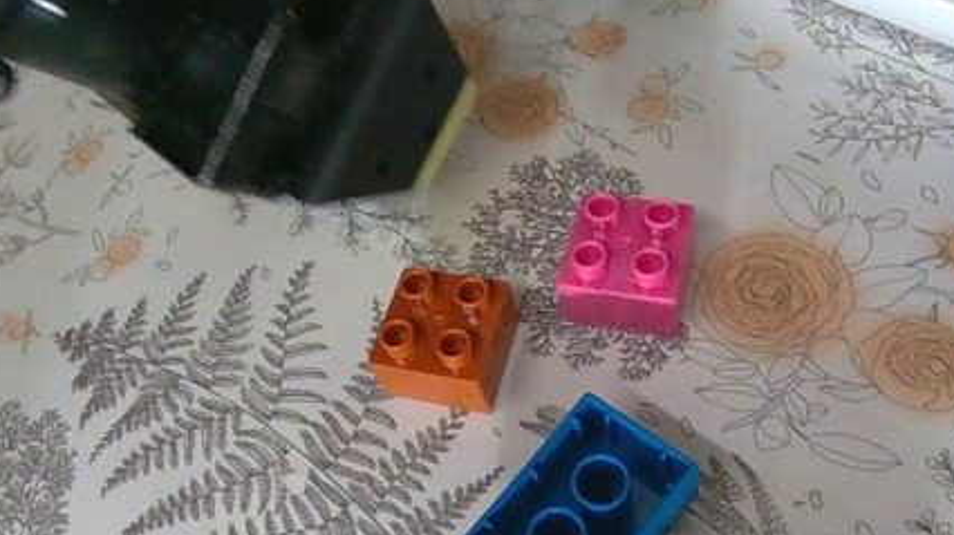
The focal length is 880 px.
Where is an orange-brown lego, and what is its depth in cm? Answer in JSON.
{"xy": [451, 325], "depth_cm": 23.3}
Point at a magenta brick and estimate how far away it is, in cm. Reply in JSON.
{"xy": [630, 247], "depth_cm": 23.3}
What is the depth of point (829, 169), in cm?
25.5
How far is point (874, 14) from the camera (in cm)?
24.9
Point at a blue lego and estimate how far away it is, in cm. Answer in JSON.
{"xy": [605, 489], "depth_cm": 20.7}
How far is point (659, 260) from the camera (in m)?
0.226
